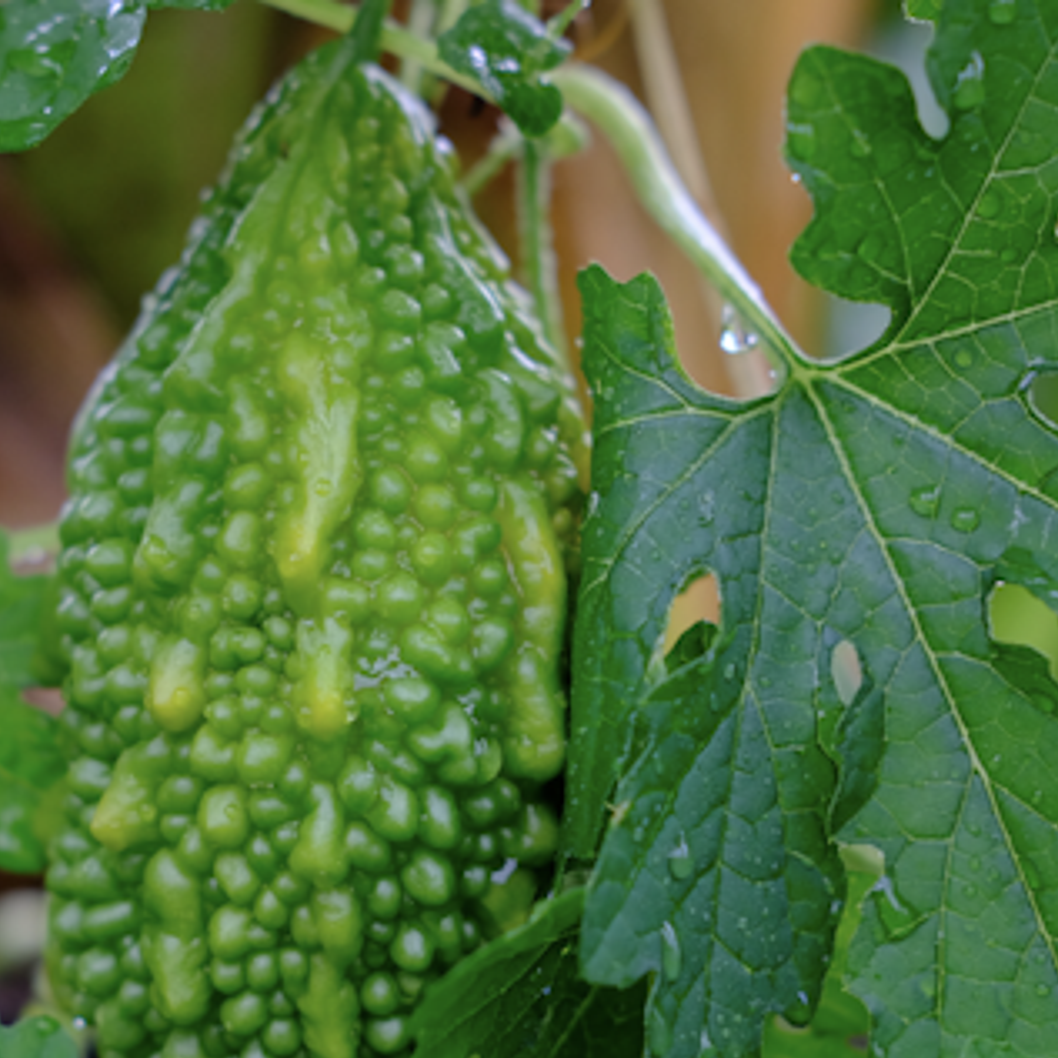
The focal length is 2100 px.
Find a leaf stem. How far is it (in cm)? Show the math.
Location: (672, 198)
Endpoints: (572, 65), (799, 368)
Apparent size = √((799 - 572)² + (368 - 65)²) = 379 px
Actual size ≈ 4.1 cm
Distance = focal length × actual size / apparent size = 2100 × 4.1 / 379 = 22.7 cm
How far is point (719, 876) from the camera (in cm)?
17.9
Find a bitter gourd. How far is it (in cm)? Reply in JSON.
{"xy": [308, 659], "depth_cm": 19.5}
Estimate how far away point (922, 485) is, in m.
0.190
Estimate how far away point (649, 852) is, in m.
0.176
